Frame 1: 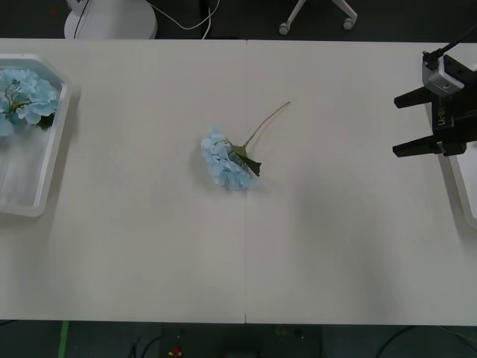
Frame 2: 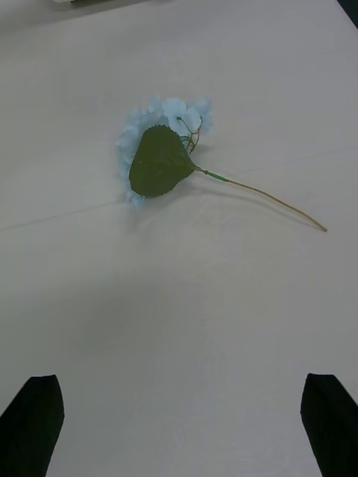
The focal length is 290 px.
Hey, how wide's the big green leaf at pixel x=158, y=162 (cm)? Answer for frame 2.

Approx. 8 cm

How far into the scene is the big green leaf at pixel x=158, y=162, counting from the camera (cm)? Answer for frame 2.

Approx. 37 cm

